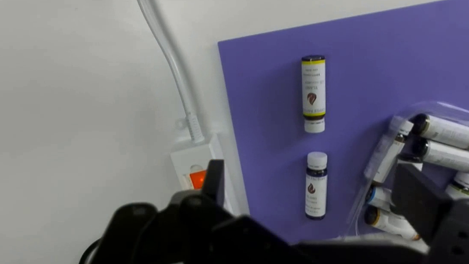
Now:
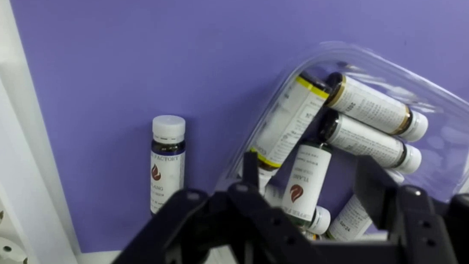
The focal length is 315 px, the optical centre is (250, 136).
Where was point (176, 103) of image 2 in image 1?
[318, 144]
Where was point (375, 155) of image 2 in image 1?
[457, 163]
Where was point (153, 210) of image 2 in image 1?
[309, 213]
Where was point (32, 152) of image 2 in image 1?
[232, 183]
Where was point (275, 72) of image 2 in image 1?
[380, 118]
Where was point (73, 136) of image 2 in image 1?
[256, 171]
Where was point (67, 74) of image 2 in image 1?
[255, 135]
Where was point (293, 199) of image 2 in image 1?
hidden
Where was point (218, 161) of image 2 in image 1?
[345, 178]
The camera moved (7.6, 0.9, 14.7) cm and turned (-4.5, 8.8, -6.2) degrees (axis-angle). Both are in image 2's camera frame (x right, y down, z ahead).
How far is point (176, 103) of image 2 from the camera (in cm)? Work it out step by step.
In image 1: (318, 144)
Lens distortion: small
With the camera's turn undone = (318, 144) rotated by (4.5, -8.8, 6.2) degrees = (269, 124)
Parallax in x = 269 - 176 = 93 px
Pixels from centre = 269 - 250 = 19 px
Depth = (focal length * move right - pixels from centre * move ahead) / parallax = (315 * 7.6 - 19 * 14.7) / 93 = (2394 - 279.3) / 93 = 2114.7 / 93 = 22.7 cm
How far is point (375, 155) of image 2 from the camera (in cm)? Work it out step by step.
In image 1: (457, 163)
Lens distortion: small
With the camera's turn undone = (457, 163) rotated by (4.5, -8.8, 6.2) degrees = (390, 155)
Parallax in x = 390 - 375 = 15 px
Pixels from centre = 390 - 250 = 140 px
Depth = (focal length * move right - pixels from centre * move ahead) / parallax = (315 * 7.6 - 140 * 14.7) / 15 = (2394 - 2058) / 15 = 336 / 15 = 22.4 cm
